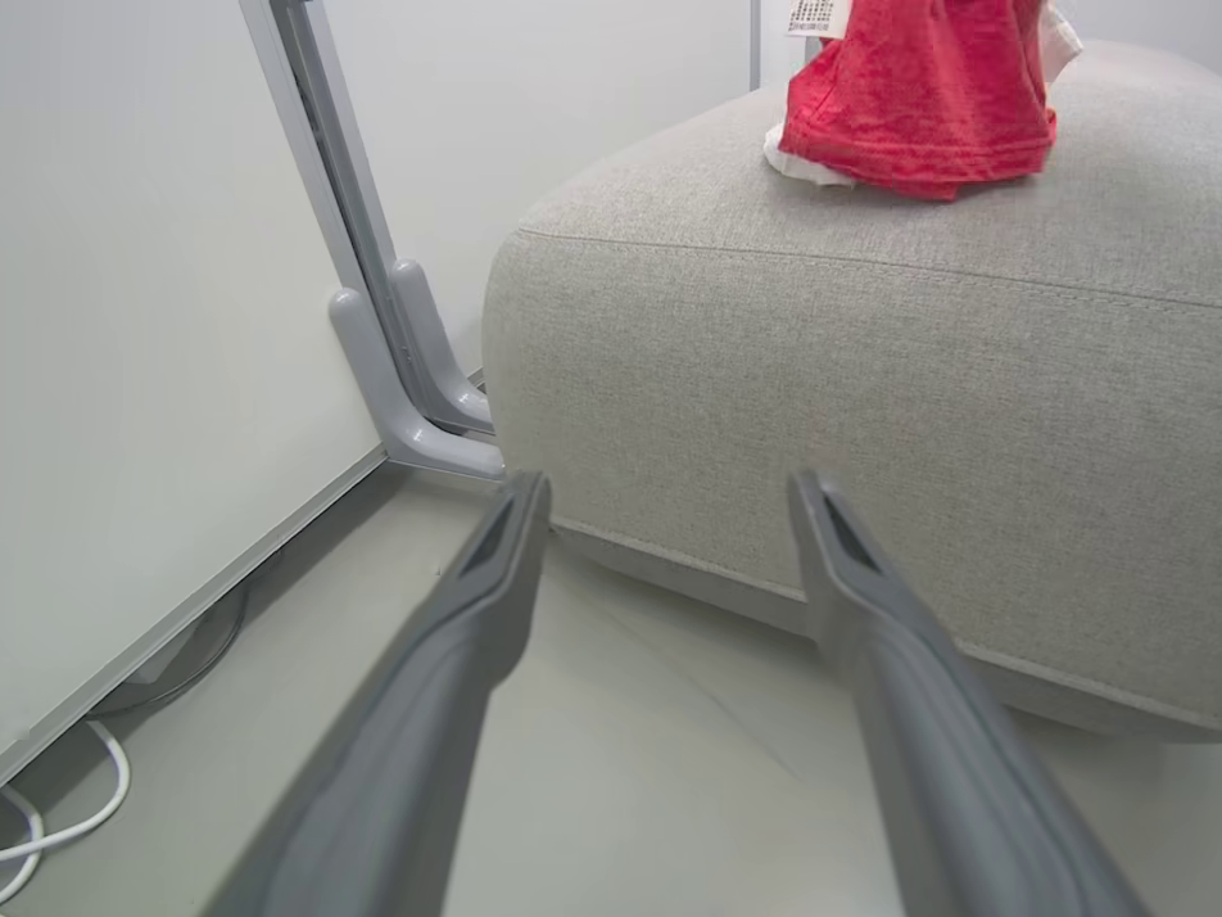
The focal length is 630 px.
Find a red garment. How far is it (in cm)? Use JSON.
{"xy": [918, 100], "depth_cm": 28.2}
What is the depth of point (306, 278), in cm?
54.1
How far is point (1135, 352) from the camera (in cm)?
25.9
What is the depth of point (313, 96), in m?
0.516
